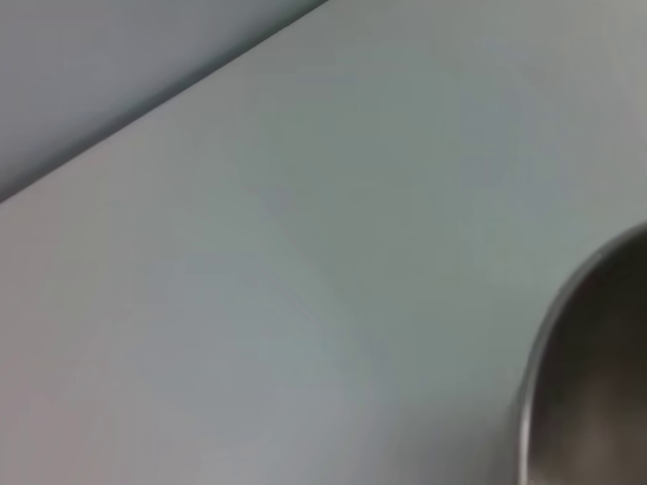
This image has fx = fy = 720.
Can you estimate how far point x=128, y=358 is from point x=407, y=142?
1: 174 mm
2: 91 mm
1
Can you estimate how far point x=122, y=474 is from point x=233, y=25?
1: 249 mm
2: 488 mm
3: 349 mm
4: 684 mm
1
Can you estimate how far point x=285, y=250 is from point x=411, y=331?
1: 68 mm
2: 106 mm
1
